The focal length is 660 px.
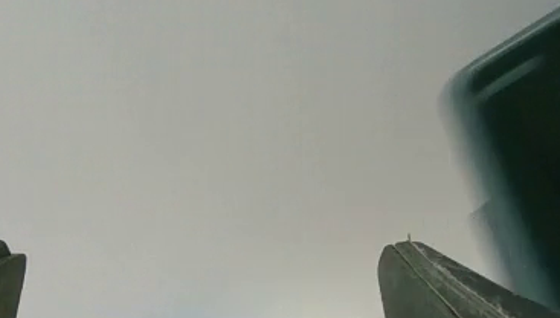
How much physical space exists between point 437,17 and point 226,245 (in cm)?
31.7

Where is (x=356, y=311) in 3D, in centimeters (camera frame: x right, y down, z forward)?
(8.1, 16.5, 73.0)

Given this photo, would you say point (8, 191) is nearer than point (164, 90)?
No

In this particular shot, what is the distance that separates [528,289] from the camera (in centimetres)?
26.5

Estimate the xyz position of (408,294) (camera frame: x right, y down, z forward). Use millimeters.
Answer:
(25, 27, 133)

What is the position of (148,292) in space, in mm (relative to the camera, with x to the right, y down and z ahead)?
(-153, 155, 754)

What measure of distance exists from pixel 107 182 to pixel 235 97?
17.4 cm

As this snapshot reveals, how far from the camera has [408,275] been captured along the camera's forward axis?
0.436 ft

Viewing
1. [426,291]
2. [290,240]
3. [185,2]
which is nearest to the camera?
[426,291]

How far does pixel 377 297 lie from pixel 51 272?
0.37m

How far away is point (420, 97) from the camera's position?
556mm

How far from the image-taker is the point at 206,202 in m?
0.66

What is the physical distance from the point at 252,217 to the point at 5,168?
26.0 cm

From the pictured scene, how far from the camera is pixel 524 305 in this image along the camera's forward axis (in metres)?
0.10

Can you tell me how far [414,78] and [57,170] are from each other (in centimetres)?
35.6

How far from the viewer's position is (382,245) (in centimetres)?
66.4

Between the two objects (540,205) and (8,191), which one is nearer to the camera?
(540,205)

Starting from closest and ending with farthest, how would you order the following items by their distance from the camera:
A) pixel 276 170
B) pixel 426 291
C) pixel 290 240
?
pixel 426 291, pixel 276 170, pixel 290 240

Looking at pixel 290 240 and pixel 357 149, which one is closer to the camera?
pixel 357 149

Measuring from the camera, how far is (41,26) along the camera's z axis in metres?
0.55

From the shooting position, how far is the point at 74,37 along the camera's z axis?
0.55 m

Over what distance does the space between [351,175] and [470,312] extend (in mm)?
512

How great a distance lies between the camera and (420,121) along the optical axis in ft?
1.87
